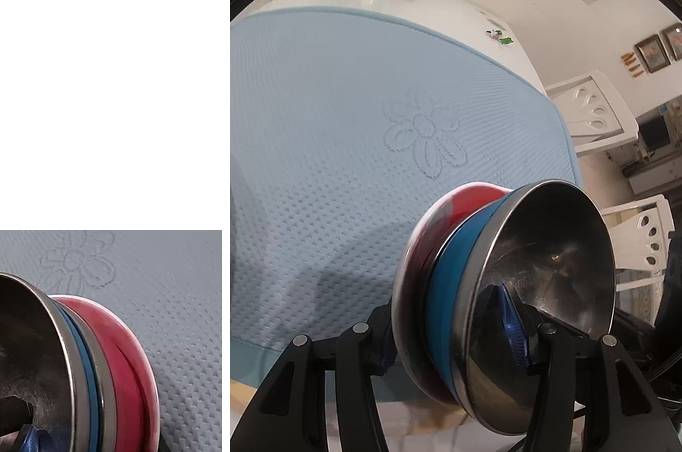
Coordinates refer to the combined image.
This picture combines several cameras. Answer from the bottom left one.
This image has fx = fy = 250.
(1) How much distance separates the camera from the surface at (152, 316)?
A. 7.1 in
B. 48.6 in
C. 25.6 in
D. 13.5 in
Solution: A
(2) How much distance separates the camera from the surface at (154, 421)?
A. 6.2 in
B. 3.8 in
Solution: B
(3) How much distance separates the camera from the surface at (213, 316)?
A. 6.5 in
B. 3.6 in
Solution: A
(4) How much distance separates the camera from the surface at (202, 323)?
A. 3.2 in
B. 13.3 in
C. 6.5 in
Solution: C
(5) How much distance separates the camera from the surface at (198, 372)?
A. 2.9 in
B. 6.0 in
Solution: B
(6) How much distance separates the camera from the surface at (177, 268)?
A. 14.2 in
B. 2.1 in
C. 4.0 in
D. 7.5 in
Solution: D
